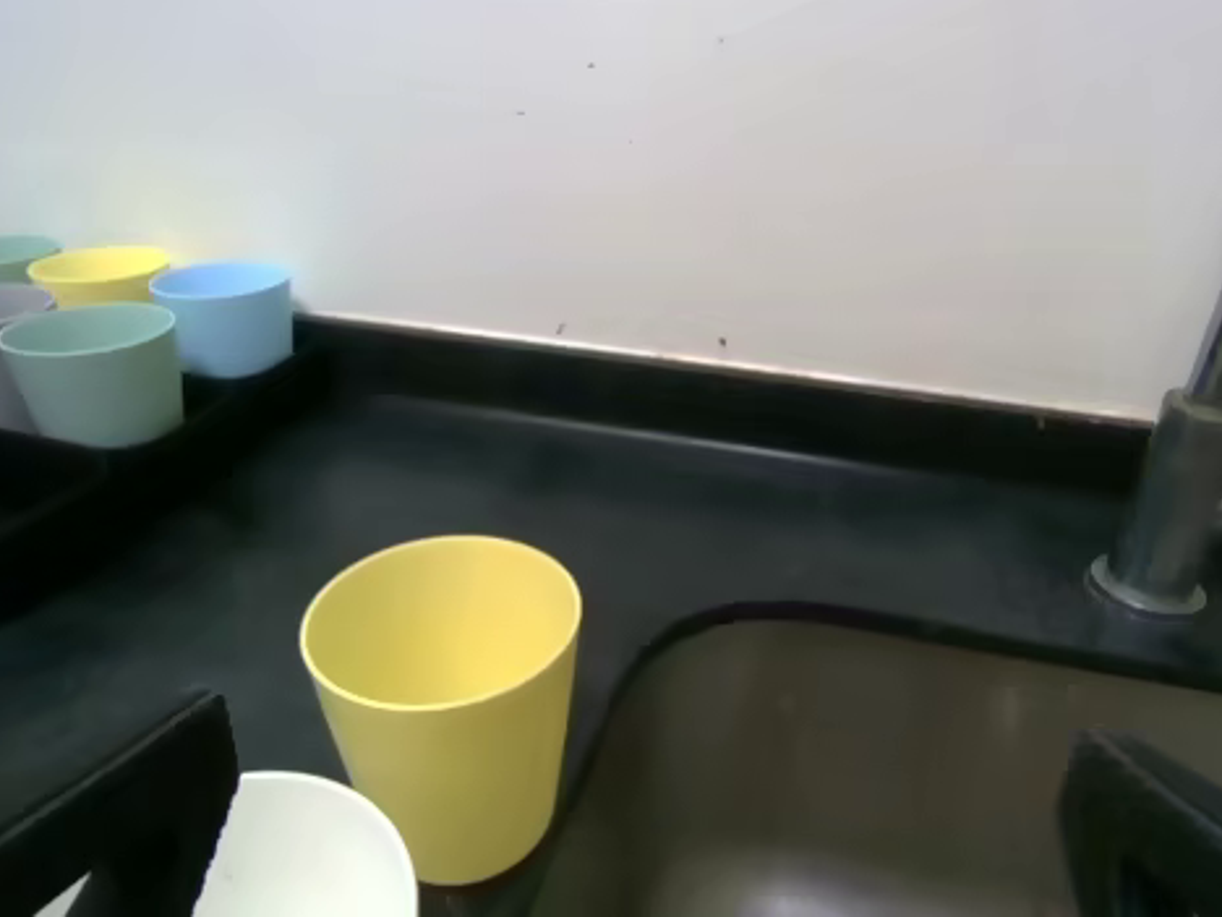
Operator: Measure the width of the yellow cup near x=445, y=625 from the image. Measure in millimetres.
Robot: approximately 67 mm
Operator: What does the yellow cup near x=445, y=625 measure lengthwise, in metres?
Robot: approximately 0.101 m
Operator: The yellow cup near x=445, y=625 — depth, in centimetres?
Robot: approximately 28.4 cm
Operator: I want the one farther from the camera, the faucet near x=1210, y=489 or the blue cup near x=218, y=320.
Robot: the blue cup
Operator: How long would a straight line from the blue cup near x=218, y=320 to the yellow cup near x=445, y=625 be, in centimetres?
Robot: approximately 29.4 cm
